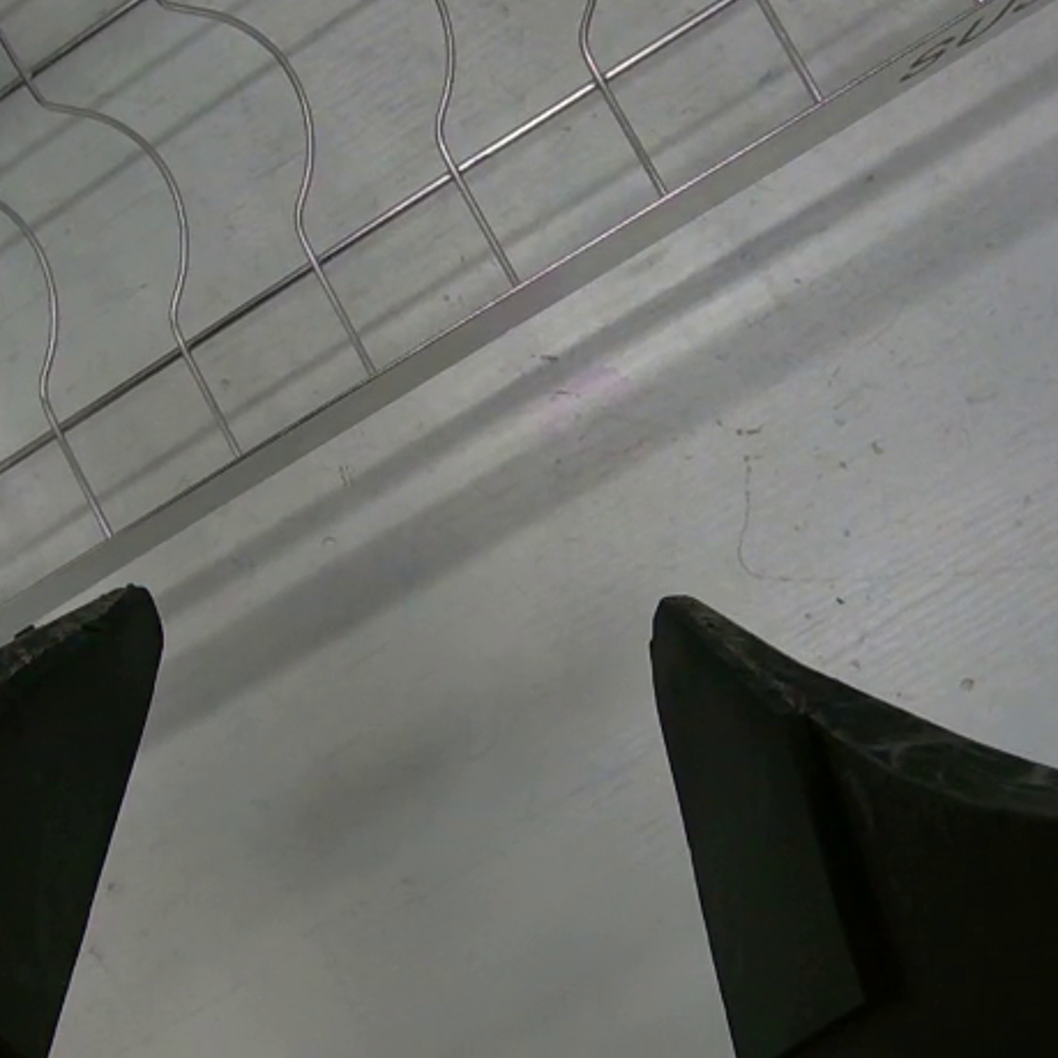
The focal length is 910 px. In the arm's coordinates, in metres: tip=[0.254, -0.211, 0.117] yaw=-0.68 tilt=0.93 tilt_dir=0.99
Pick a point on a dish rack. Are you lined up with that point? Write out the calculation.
Dish rack: at (88, 233)
Going straight down, the gripper lands at: (462, 587)
Error right in the picture ≈ -0.113 m
Error up in the picture ≈ 0.105 m
Picture right, in the arm's axes = (cos(yaw), sin(yaw)) = (cos(-0.68), sin(-0.68)) = (0.778, -0.629)
Picture up, in the arm's axes = (-sin(yaw), cos(yaw)) = (0.629, 0.778)
Move = error right × picture right + error up × picture up = -0.113 × (0.778, -0.629) + 0.105 × (0.629, 0.778) = (-0.022, 0.153) m
New position = tip + move = (0.254, -0.211) + (-0.022, 0.153) = (0.232, -0.058) m
Length of the move = √((-0.022)² + 0.153²) = 0.155 m
Lined up (within 0.02 m)? 0.155 ≥ 0.02, so no
